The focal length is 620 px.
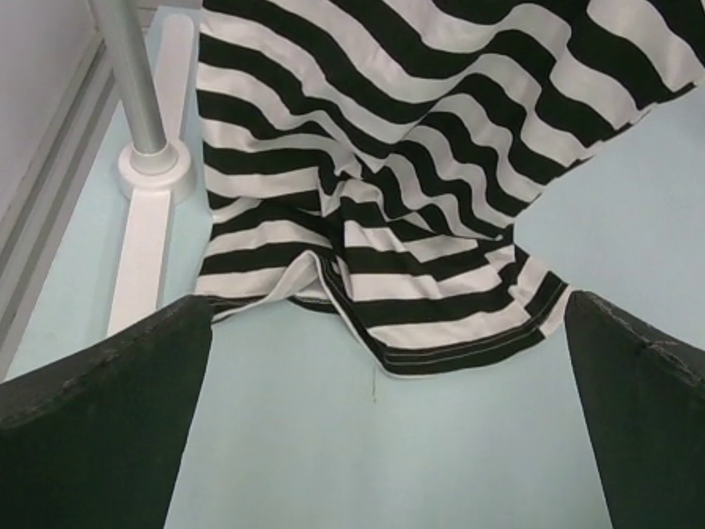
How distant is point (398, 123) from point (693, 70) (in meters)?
0.16

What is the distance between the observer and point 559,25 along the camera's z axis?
0.29 meters

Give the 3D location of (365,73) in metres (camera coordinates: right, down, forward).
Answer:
(0.008, -0.108, 0.342)

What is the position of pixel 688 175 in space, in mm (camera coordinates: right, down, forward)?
(319, -84, 558)

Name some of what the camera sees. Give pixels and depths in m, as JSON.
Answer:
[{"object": "table", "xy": [386, 466], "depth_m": 0.405}]

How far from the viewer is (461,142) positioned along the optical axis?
378 mm

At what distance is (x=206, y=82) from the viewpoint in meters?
0.43

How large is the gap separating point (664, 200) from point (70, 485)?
56.1cm

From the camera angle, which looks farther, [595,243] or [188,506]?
[595,243]

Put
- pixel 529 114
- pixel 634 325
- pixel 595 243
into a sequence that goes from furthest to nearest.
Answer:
pixel 595 243
pixel 529 114
pixel 634 325

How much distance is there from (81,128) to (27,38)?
0.280ft

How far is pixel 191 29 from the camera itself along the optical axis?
23.67 inches

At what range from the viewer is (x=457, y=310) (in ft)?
1.45

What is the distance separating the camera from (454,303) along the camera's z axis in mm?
443

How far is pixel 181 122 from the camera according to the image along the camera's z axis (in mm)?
528

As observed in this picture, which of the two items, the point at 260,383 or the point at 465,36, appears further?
the point at 260,383

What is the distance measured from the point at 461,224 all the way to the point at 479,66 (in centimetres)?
11.0

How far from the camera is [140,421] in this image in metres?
0.11
